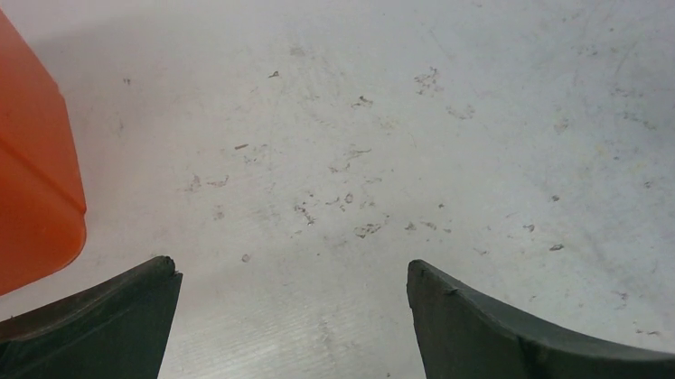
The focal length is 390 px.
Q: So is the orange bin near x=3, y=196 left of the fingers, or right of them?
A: left
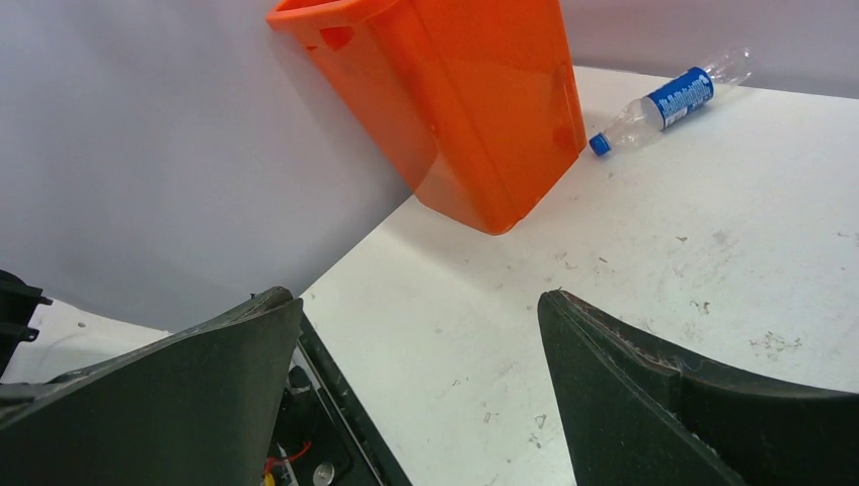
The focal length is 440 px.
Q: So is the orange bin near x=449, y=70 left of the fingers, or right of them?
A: right
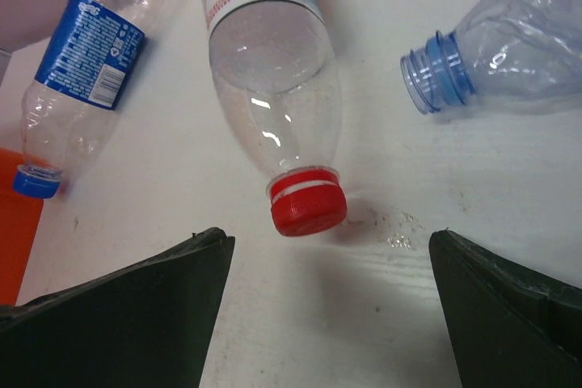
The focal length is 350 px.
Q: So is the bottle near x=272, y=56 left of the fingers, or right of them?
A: left
